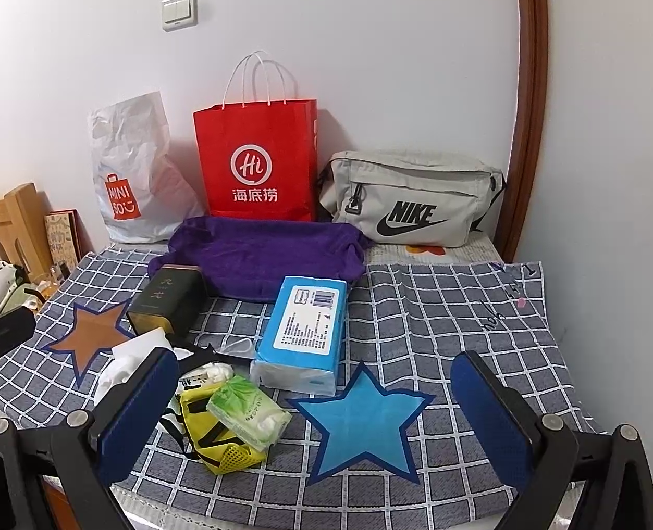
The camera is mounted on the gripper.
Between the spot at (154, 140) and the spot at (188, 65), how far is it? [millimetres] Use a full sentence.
The real-world distance between the spot at (188, 65) and the spot at (154, 140) is approximately 229 mm.
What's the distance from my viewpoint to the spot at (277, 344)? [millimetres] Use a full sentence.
The estimated depth of the spot at (277, 344) from the camera is 356 mm.
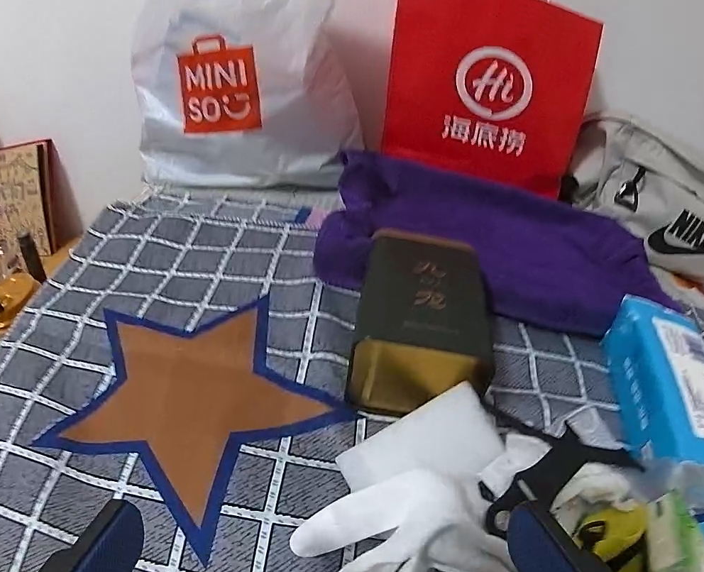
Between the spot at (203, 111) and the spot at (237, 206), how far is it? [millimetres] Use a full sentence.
The real-world distance between the spot at (237, 206) and the spot at (203, 111) is approximately 108 mm.
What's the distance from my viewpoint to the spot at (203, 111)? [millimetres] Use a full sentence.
The estimated depth of the spot at (203, 111) from the camera is 400 mm.
